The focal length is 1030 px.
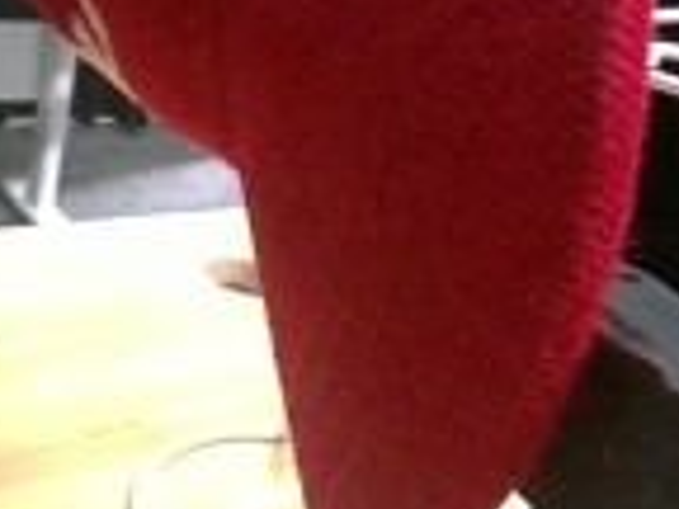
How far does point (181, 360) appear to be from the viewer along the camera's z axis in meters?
0.491

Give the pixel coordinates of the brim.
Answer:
(431, 303)

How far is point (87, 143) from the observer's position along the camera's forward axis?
2.462 meters

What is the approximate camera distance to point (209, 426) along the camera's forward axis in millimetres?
447

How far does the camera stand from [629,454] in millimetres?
86

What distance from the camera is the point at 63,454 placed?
15.74 inches

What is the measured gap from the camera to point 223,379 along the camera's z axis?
487 millimetres

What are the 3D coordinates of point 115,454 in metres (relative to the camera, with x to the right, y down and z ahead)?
(-0.092, 0.082, 0.409)

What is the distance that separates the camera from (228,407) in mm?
465

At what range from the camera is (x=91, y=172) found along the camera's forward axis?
2.320 m

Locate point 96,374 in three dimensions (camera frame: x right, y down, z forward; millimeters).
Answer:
(-112, 55, 459)
